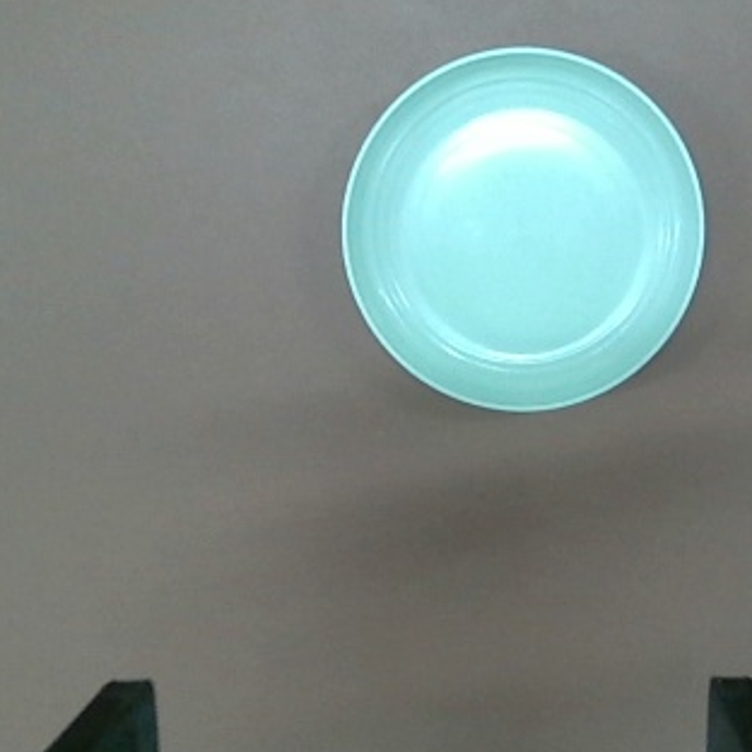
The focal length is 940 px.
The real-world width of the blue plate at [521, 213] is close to 0.196 meters.
